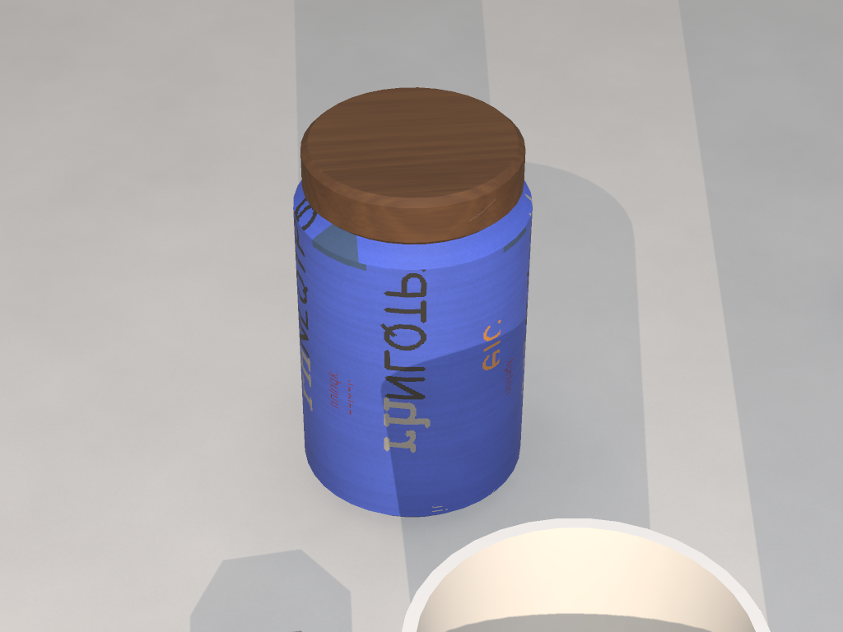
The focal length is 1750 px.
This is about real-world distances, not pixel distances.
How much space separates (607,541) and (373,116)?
0.539ft

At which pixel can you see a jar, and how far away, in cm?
[412,299], 47.7 cm

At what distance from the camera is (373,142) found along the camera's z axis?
0.485 m

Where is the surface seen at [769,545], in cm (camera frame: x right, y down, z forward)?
(10.4, 6.9, 52.5)

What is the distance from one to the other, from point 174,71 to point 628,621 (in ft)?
1.411

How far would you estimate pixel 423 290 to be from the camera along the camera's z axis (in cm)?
47.5

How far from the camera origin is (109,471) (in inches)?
21.68

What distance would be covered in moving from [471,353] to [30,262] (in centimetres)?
21.7

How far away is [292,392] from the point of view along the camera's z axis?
0.582 m

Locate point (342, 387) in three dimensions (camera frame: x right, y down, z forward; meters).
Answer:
(-0.023, 0.020, 0.504)

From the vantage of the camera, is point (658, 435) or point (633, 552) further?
point (658, 435)

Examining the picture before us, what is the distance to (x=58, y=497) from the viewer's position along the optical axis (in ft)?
1.774

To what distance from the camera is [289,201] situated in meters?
0.674

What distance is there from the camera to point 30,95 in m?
0.738

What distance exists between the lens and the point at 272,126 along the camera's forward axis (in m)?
0.718

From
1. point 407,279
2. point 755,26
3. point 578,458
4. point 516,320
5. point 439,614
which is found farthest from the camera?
point 755,26

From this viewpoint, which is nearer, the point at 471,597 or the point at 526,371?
the point at 471,597
